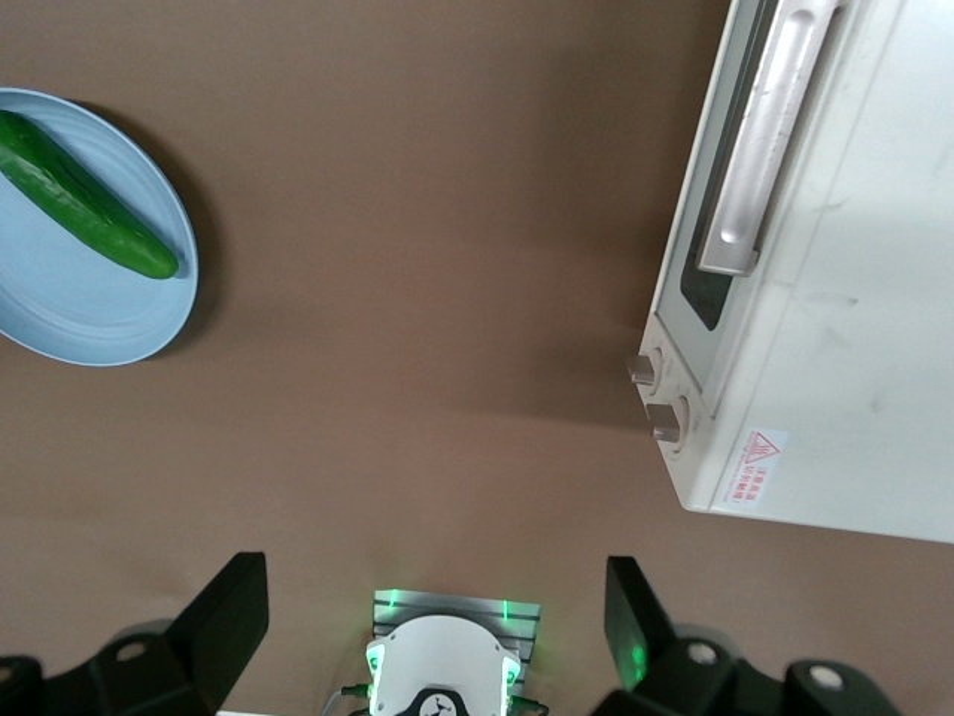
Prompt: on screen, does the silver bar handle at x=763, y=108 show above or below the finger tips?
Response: Above.

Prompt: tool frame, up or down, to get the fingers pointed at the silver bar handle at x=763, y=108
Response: Up.

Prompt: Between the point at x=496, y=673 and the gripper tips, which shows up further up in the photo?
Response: The gripper tips.

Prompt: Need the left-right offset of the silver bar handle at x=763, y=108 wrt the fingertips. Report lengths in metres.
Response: 0.134 metres to the right.

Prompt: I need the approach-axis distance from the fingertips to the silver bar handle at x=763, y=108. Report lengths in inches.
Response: 4.7 inches.

